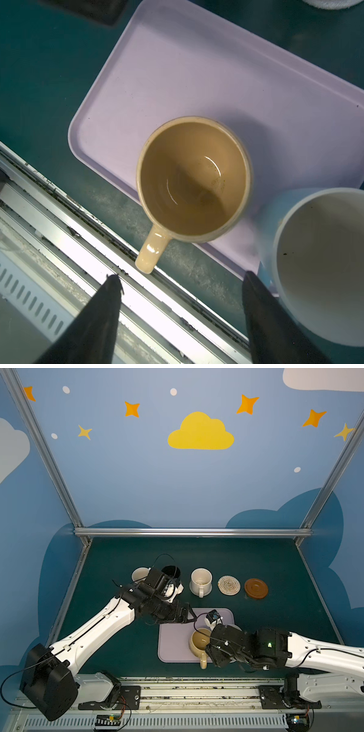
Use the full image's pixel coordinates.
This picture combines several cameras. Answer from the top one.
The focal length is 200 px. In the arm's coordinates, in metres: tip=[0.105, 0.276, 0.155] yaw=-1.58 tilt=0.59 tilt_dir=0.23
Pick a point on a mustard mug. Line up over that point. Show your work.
Mustard mug: pixel (193, 179)
Where the gripper would land: (194, 229)
Error right in the picture ~ 0.001 m
Error up in the picture ~ 0.053 m
Picture right, in the arm's axes = (cos(yaw), sin(yaw)) = (cos(-1.58), sin(-1.58)) = (-0.009, -1.000)
Picture up, in the arm's axes = (-sin(yaw), cos(yaw)) = (1.000, -0.009)
Move = error right * picture right + error up * picture up = 0.001 * (-0.009, -1.000) + 0.053 * (1.000, -0.009) = (0.053, -0.001) m
New position = tip + move = (0.105, 0.276) + (0.053, -0.001) = (0.158, 0.275) m
Length of the move = sqrt(0.053**2 + (-0.001)**2) = 0.053 m
Lined up before moving (within 0.02 m)? 0.053 >= 0.02, so no
